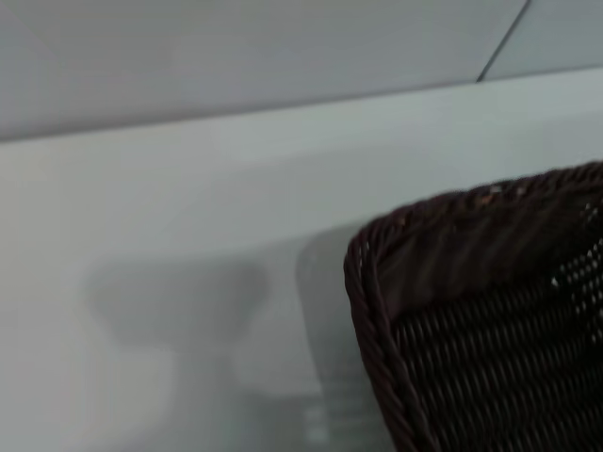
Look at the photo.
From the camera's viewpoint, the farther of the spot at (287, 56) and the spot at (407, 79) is the spot at (407, 79).
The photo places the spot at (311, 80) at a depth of 482 millimeters.
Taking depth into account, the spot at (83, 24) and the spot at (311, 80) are 186 millimeters apart.
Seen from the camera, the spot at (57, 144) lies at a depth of 446 millimeters.
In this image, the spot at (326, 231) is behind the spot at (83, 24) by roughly 72 millimeters.
